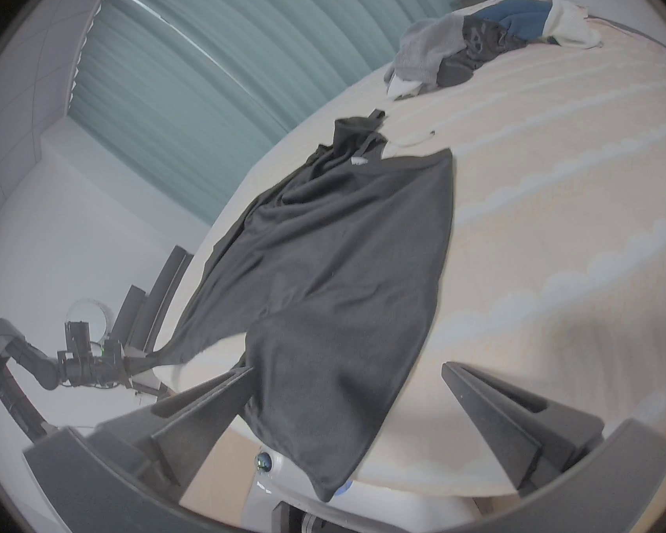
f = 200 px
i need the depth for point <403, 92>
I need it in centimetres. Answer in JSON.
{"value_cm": 28.7}
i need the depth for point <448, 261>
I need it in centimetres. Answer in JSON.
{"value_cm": 11.6}
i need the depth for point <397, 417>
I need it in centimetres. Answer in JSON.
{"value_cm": 8.9}
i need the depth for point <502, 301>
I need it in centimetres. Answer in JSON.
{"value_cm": 8.3}
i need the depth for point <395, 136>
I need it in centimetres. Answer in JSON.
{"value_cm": 24.0}
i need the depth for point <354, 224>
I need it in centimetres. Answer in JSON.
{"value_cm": 18.5}
